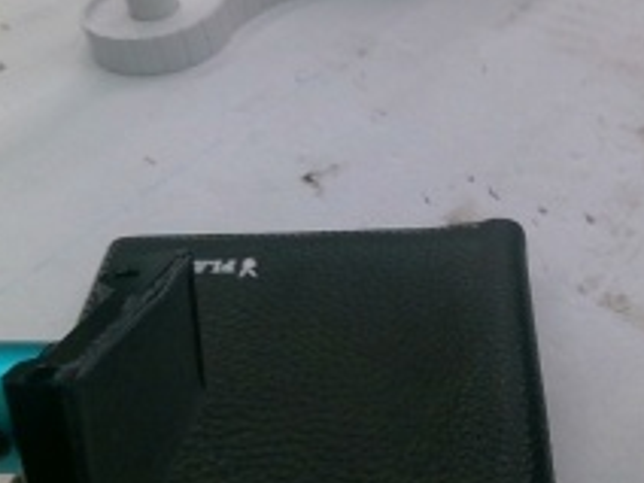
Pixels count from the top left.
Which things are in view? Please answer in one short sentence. A black wallet, a light grey object with a rounded, ridged end, a black gripper finger and part of a teal object are visible on or above a whitish surface.
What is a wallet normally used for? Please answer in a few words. Carrying money and cards
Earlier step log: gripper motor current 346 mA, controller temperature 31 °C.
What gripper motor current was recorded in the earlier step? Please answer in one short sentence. The recorded gripper motor current was 346 mA.
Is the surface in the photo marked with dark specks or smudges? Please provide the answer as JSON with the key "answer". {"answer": "yes"}
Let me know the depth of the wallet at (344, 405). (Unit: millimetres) 144 mm
